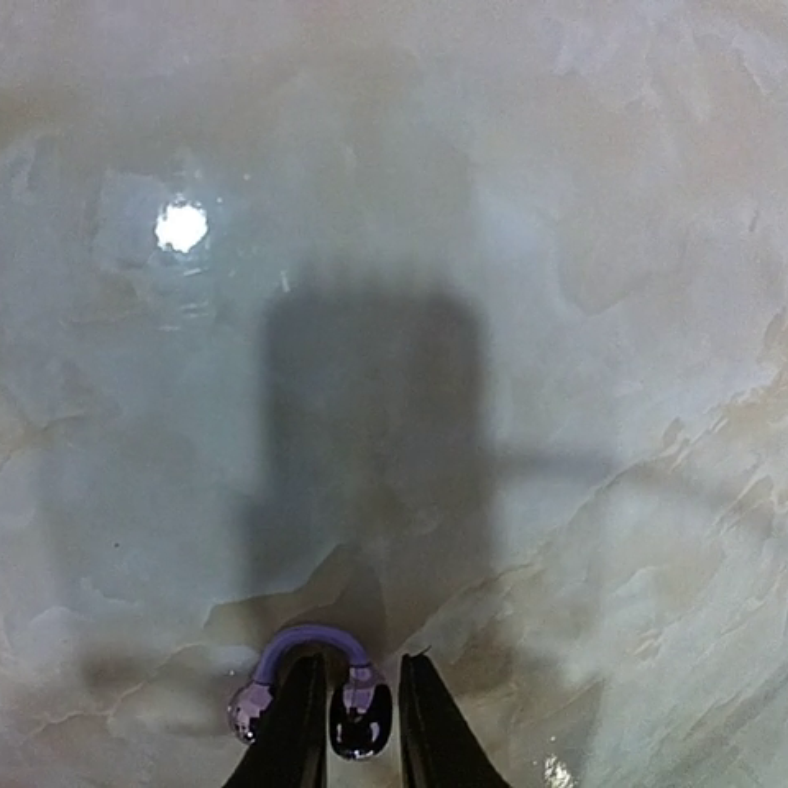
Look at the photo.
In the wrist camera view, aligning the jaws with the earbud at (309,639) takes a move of 10 millimeters left and 6 millimeters up.
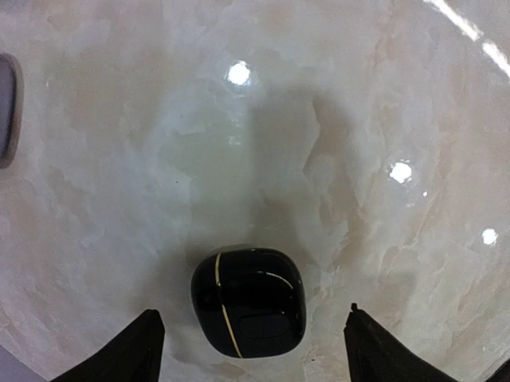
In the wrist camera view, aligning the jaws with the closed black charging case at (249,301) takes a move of 2 millimeters left and 10 millimeters up.
